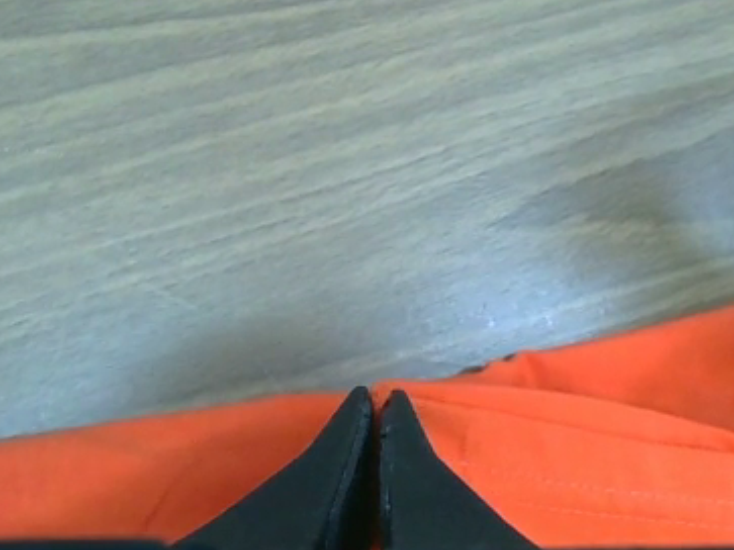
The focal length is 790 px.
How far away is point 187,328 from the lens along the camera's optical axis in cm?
21.1

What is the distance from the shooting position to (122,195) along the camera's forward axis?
0.701 ft

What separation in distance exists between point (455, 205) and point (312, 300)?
51mm

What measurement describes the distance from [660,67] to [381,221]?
107 millimetres

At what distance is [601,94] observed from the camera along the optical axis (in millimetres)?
246

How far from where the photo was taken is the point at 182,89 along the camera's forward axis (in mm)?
222

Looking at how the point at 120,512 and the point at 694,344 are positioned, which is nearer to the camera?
the point at 120,512

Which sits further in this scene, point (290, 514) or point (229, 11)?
point (229, 11)

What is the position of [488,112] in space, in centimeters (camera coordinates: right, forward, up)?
(3.7, 23.8, 4.9)

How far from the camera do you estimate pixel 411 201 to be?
0.750 feet

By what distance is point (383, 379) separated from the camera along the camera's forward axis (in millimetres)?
218

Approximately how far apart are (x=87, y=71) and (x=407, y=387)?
120 millimetres

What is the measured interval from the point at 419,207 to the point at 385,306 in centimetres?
3.1

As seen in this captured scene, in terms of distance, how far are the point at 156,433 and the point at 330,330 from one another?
5.3 centimetres

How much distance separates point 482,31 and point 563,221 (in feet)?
0.206

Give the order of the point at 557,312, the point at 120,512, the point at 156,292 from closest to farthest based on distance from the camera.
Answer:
the point at 120,512 < the point at 156,292 < the point at 557,312

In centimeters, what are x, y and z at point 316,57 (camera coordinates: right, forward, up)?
(-1.4, 23.1, 6.2)

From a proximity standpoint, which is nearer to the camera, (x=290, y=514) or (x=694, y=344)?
(x=290, y=514)

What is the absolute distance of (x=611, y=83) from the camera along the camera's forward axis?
0.812ft

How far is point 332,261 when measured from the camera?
221 mm

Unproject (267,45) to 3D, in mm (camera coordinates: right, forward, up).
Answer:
(-28, 228, 65)

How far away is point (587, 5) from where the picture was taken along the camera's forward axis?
0.822ft

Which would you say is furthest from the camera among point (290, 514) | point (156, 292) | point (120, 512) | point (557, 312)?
point (557, 312)
